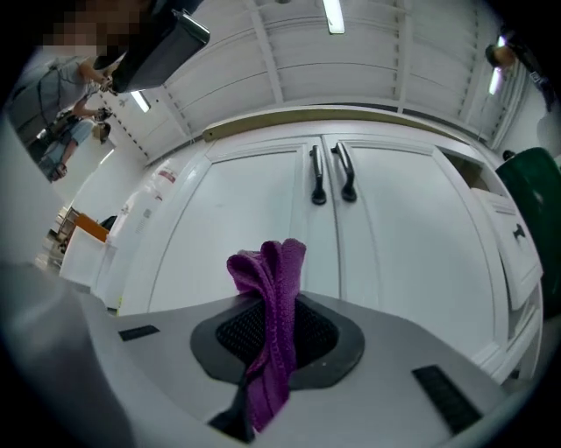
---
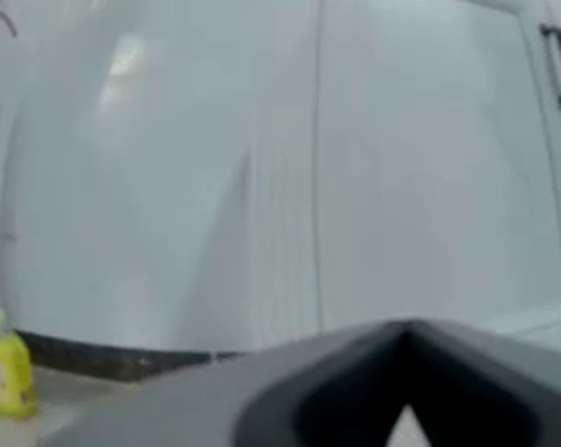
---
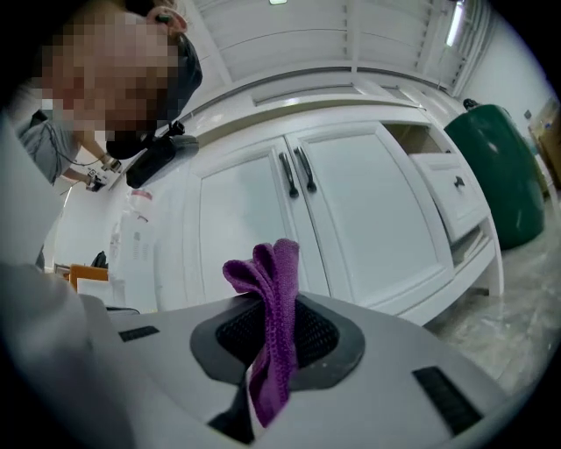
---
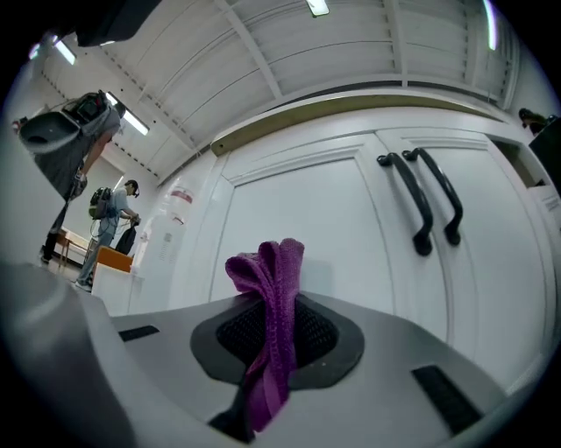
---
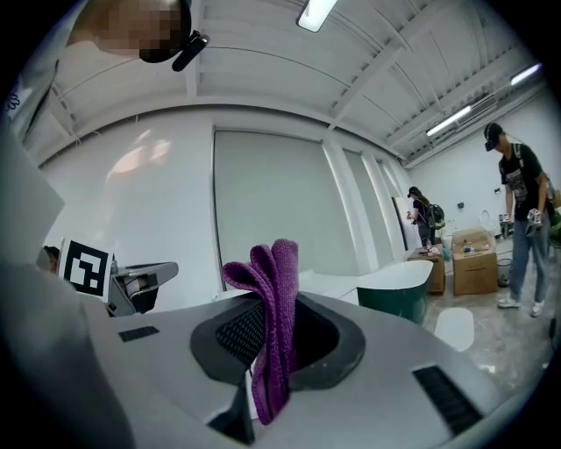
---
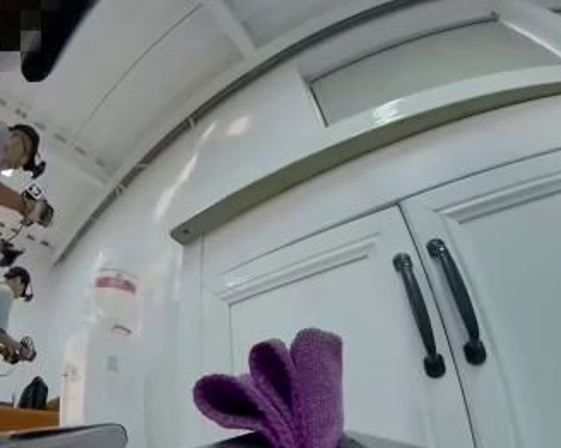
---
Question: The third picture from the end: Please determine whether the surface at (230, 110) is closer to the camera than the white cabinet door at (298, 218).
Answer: No

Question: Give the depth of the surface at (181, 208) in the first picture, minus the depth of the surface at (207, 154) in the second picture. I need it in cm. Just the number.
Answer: -55.0

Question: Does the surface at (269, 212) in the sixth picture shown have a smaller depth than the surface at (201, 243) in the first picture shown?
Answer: No

